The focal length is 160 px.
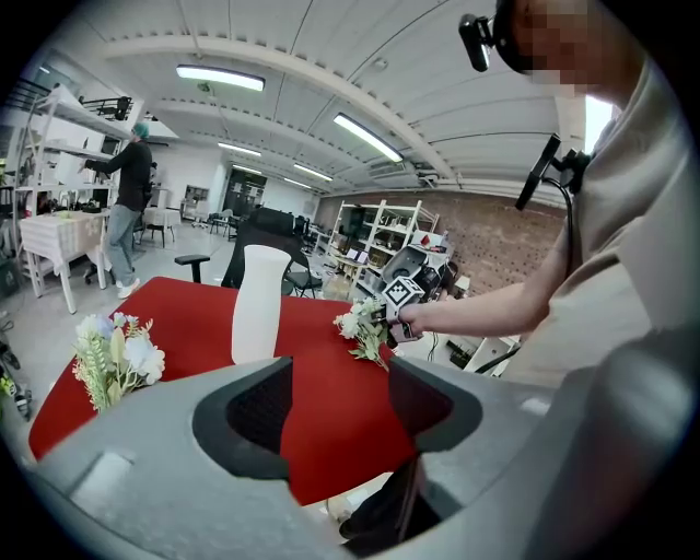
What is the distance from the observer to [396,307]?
397 mm

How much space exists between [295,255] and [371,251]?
2.618m

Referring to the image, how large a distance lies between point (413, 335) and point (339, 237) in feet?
14.122

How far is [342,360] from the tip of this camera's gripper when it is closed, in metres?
0.346

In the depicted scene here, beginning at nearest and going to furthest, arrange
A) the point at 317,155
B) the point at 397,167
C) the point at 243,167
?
the point at 397,167 < the point at 317,155 < the point at 243,167

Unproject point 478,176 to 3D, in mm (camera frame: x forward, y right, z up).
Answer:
(2249, 2424, 1833)

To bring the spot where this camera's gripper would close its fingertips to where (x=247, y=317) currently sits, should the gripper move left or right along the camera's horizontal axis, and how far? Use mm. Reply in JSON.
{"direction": "left", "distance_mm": 174}

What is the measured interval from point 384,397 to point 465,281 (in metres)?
2.632

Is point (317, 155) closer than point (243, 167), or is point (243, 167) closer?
point (317, 155)

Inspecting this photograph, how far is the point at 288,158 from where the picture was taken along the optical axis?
4.396m

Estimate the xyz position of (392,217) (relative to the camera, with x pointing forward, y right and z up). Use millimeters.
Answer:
(3491, 1049, 1344)

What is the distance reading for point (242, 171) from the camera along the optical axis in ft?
15.579

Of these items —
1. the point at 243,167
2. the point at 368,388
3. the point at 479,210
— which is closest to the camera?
the point at 368,388

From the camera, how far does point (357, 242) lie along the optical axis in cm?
397.5

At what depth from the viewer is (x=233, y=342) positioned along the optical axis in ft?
0.908

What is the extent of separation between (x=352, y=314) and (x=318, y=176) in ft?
18.101

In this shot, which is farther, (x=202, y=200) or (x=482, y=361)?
(x=202, y=200)

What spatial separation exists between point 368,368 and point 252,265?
1.236 ft

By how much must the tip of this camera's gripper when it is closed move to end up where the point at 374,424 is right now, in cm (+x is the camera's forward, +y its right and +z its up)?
(14.7, 5.0, -23.5)

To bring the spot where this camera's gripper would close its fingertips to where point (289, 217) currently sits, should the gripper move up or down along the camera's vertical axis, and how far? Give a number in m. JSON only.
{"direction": "up", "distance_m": 0.507}

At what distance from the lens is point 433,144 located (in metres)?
2.030

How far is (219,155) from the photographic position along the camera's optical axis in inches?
154.82

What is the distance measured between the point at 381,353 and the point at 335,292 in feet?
6.718

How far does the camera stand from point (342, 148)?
3173mm

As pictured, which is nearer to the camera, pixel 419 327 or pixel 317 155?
pixel 419 327

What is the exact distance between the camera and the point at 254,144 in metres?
3.745

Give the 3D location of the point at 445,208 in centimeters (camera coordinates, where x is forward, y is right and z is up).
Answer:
(274.9, 192.3, 132.1)
